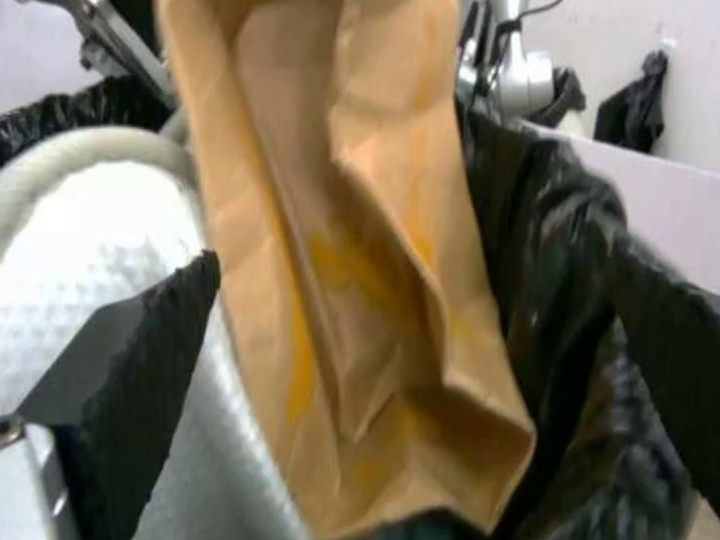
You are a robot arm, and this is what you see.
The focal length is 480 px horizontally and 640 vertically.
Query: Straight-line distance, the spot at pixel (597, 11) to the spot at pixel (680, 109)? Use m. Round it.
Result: 0.5
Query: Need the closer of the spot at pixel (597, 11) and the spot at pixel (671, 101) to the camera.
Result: spot at pixel (671, 101)
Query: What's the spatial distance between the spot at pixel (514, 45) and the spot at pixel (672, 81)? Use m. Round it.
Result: 0.8
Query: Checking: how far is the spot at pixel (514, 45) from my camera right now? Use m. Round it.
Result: 0.9
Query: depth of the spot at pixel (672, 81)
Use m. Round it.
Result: 1.4
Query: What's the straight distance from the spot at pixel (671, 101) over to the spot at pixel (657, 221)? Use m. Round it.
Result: 0.7
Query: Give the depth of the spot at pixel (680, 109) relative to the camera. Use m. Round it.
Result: 1.4
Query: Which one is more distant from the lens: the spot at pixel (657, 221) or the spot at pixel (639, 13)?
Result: spot at pixel (639, 13)
